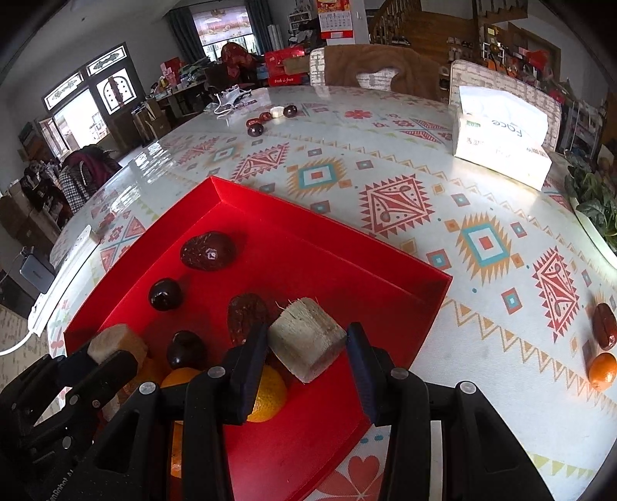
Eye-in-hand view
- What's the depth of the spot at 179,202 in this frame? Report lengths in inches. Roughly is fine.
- 8 inches.
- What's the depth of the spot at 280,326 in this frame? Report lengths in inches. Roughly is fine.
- 4 inches.
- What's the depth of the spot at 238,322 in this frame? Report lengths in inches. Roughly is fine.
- 5 inches.
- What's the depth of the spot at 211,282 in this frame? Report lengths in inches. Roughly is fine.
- 7 inches.
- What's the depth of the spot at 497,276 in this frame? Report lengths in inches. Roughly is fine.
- 6 inches.
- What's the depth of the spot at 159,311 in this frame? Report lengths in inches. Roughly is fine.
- 7 inches.
